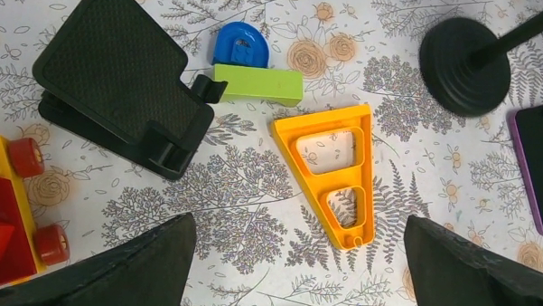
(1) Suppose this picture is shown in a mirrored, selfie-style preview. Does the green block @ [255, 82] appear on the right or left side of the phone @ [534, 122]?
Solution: right
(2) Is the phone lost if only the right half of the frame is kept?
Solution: no
